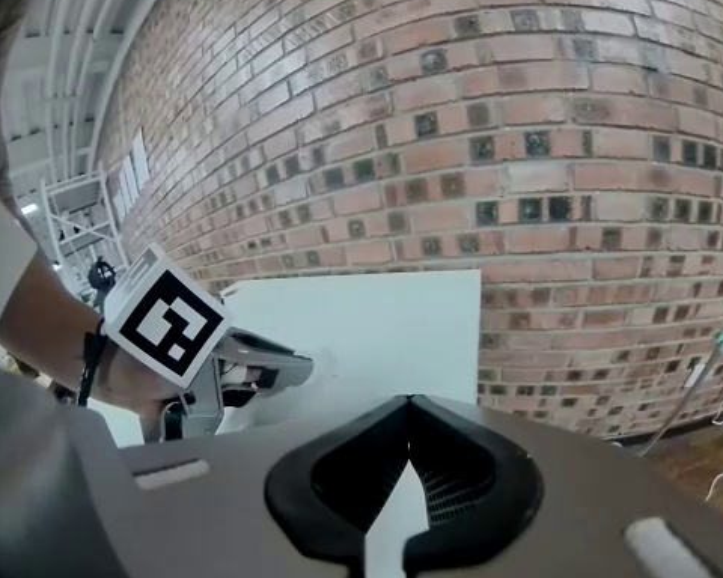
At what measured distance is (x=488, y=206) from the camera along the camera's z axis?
361mm

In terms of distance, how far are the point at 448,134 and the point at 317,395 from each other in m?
0.451

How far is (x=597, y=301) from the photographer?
31.6 centimetres

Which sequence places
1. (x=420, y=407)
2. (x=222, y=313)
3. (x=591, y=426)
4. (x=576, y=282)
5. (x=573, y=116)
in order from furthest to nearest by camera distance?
(x=591, y=426) → (x=576, y=282) → (x=573, y=116) → (x=222, y=313) → (x=420, y=407)

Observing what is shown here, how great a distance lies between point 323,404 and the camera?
22.2 cm

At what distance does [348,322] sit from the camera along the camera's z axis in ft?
1.168

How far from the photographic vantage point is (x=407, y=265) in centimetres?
49.6

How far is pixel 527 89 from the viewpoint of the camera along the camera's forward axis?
0.236 meters

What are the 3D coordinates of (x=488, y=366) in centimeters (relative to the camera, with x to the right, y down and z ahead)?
(32.4, 20.7, 51.3)

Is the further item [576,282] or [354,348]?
[576,282]

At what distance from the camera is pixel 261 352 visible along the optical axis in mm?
209

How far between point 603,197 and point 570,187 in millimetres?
70

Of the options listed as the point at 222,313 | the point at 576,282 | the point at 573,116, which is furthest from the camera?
the point at 576,282

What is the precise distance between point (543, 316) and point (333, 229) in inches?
20.70

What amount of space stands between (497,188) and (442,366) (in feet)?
1.086

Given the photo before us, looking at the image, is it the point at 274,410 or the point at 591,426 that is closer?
the point at 274,410

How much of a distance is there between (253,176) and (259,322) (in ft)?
1.365

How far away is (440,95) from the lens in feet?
1.024

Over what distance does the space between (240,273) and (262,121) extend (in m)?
0.515

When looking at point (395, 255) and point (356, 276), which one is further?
point (356, 276)

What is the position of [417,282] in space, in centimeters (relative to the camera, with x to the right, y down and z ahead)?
(10.8, -1.3, 42.7)

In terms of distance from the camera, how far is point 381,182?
43.9 cm

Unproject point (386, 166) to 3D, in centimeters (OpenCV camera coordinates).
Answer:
(4.2, -24.6, 41.9)
